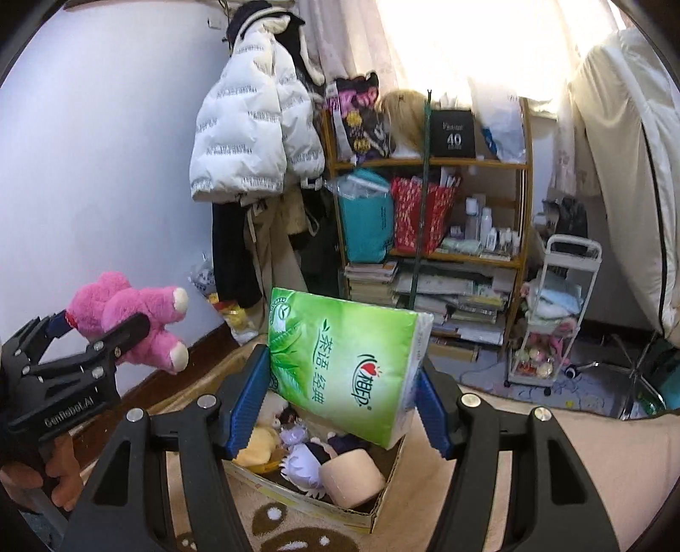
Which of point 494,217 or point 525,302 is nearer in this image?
point 525,302

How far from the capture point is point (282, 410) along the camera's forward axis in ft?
1.081

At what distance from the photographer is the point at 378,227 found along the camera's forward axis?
2.854 feet

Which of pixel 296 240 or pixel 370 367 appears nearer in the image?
pixel 370 367

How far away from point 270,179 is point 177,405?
61.8 cm

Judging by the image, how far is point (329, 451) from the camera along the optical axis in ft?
0.861

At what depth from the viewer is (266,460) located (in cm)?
23.7

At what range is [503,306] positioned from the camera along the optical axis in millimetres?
822

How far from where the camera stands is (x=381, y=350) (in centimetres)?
8.6

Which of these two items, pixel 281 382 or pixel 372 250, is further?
pixel 372 250

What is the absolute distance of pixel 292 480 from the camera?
0.754ft

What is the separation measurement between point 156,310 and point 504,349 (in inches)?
42.64

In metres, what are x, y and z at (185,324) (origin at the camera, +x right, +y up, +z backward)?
(-0.726, -0.203, -1.081)

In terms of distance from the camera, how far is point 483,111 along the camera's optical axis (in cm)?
59.0

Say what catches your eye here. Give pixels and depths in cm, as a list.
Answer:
- green tissue pack [344, 361]: 9.2 cm
- cluttered bookshelf [429, 212]: 78.9 cm
- beige roll [351, 478]: 17.9 cm

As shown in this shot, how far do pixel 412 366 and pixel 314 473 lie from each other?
0.236m

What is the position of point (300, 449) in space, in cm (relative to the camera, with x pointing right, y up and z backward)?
(-4.5, -19.9, -26.4)

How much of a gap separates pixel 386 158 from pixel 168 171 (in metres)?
0.897
